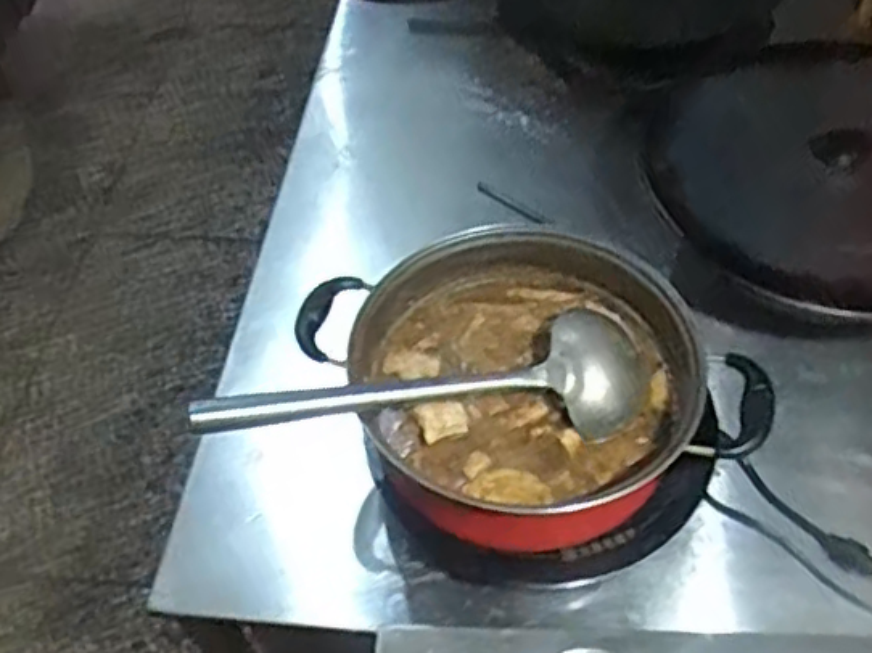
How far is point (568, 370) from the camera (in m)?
0.633
